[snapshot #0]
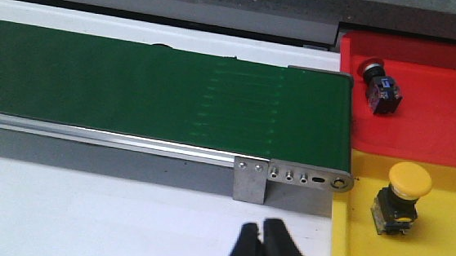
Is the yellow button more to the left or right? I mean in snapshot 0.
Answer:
right
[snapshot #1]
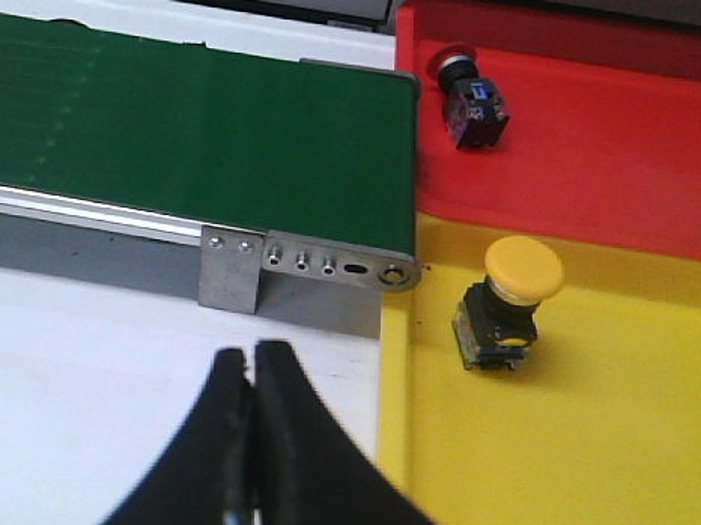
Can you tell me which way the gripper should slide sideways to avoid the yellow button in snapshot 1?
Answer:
left
